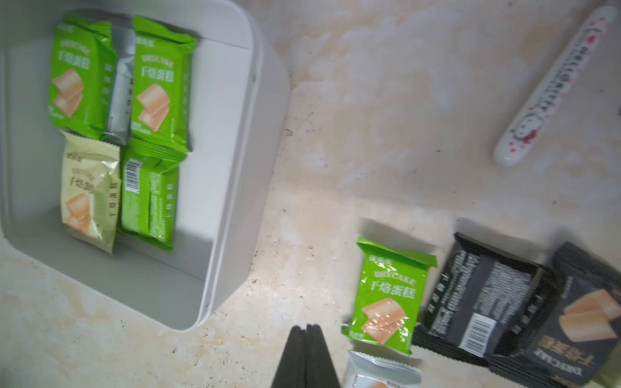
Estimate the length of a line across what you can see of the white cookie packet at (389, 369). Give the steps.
Real size ≈ 5.3 cm
Edge pixels: (348, 369), (418, 369)
Size in the image = 418 − 348 = 70 px
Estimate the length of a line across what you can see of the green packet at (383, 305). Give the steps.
Real size ≈ 6.7 cm
Edge pixels: (374, 344), (397, 249)
Size in the image = √((397 − 374)² + (344 − 249)²) = 98 px
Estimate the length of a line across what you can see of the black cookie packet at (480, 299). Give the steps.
Real size ≈ 7.4 cm
Edge pixels: (455, 359), (501, 250)
Size in the image = √((501 − 455)² + (359 − 250)²) = 118 px
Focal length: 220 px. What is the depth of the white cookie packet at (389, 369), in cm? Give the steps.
Depth = focal length × real size / size in the image = 220 × 5.3 / 70 = 16.7 cm
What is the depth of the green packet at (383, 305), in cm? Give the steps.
Depth = focal length × real size / size in the image = 220 × 6.7 / 98 = 15.0 cm
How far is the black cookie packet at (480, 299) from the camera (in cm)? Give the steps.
Depth = focal length × real size / size in the image = 220 × 7.4 / 118 = 13.8 cm
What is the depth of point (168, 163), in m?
0.180
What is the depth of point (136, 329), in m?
0.233
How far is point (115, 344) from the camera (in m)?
0.242
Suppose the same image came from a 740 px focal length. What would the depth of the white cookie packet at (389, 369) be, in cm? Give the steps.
Depth = focal length × real size / size in the image = 740 × 5.3 / 70 = 56.0 cm
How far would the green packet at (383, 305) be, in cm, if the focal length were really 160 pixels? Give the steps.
Depth = focal length × real size / size in the image = 160 × 6.7 / 98 = 10.9 cm
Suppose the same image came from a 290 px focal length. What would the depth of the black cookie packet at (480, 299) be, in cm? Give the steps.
Depth = focal length × real size / size in the image = 290 × 7.4 / 118 = 18.2 cm
